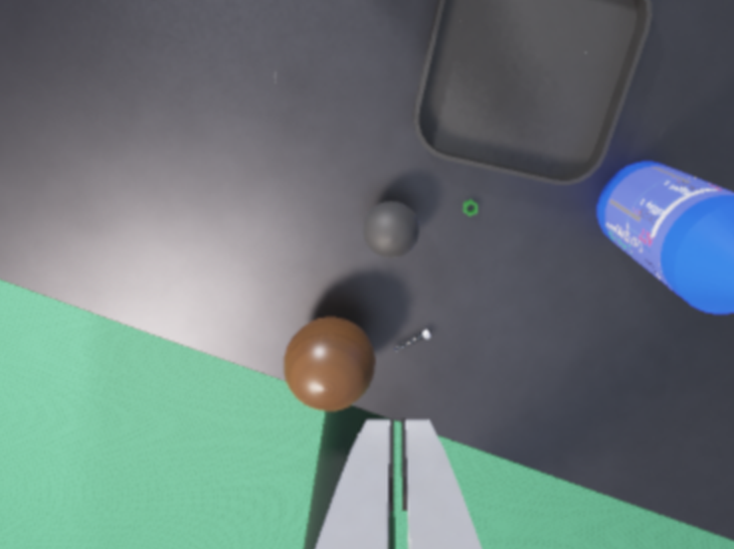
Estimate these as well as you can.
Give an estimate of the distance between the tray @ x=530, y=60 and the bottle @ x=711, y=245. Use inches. About 6.6 in.
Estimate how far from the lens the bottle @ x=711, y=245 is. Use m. About 0.269 m.
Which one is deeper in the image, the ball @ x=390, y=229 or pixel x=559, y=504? Pixel x=559, y=504.
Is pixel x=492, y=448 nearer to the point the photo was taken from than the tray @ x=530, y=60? No.
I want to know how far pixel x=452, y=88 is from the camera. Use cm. About 35.9 cm.
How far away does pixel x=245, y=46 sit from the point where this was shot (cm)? About 35.7 cm.
